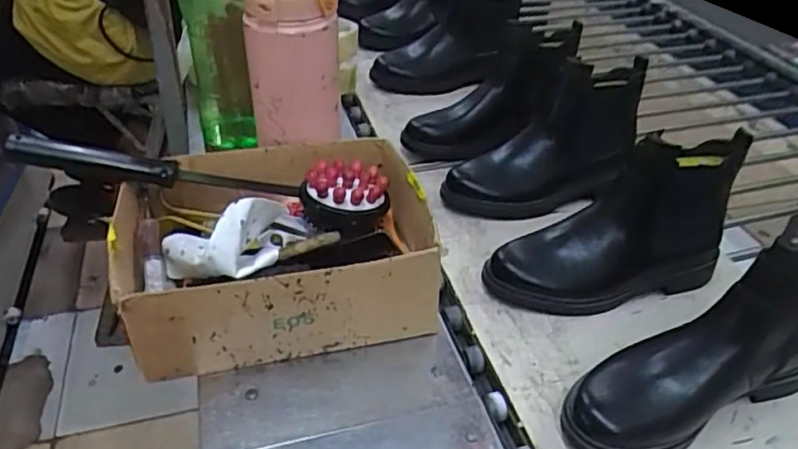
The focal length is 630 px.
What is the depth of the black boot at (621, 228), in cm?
65.8
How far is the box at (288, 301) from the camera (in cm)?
61.4
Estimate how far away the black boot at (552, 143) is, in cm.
79.4
